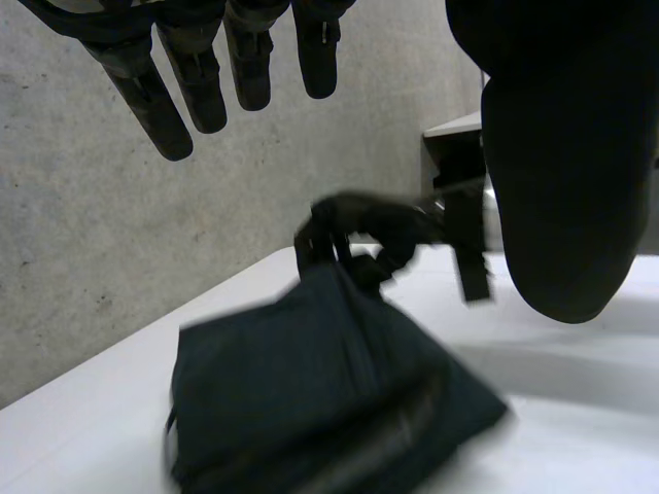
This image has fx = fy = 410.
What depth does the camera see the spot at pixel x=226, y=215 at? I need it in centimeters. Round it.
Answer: 81 centimeters.
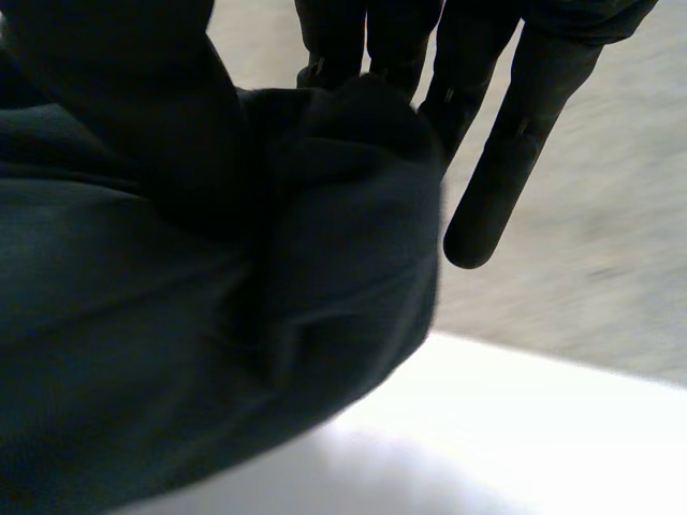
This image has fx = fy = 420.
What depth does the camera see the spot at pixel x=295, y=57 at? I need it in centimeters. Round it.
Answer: 52 centimeters.
